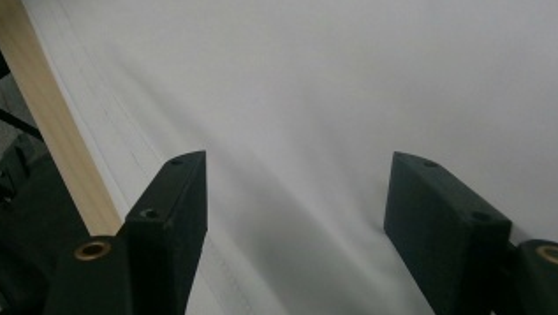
Out of the T-shirt located at (328, 46) and pixel (164, 32), closest to the camera is the T-shirt located at (328, 46).
The depth of the stitched hem located at (117, 152) is 0.16 meters.
The estimated distance from the stitched hem located at (117, 152) to the T-shirt located at (328, 46) is 0.10 meters.
